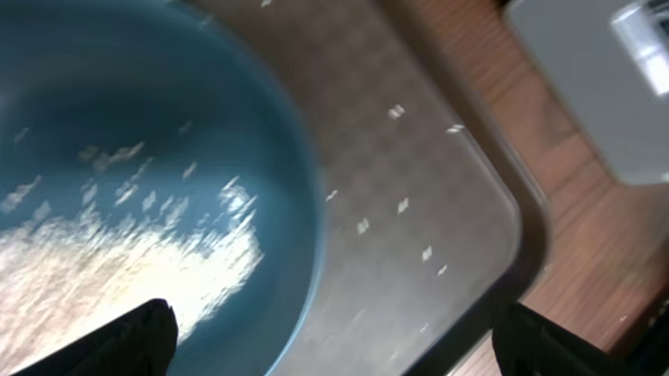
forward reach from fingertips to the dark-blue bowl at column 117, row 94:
0.123 m
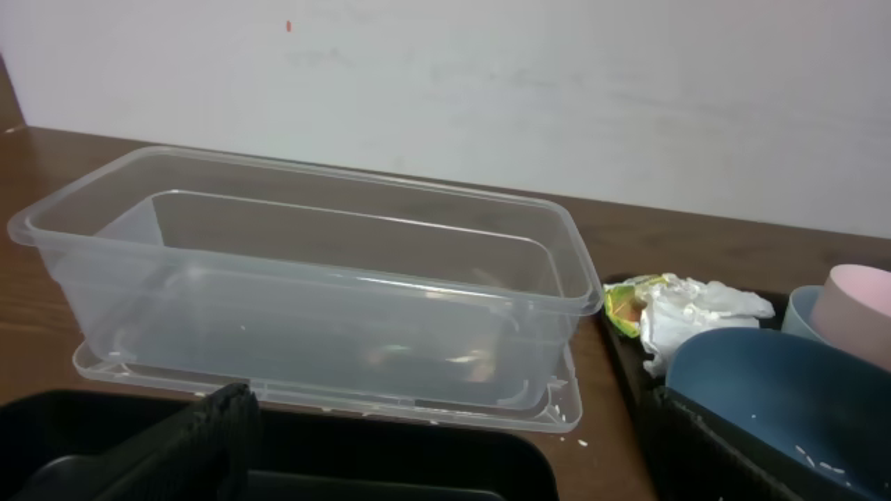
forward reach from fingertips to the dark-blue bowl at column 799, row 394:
0.174 m
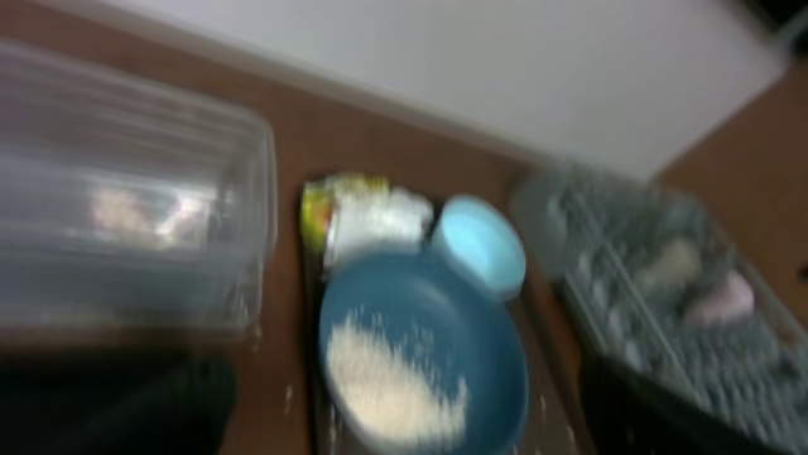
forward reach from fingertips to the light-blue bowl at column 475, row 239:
0.392 m
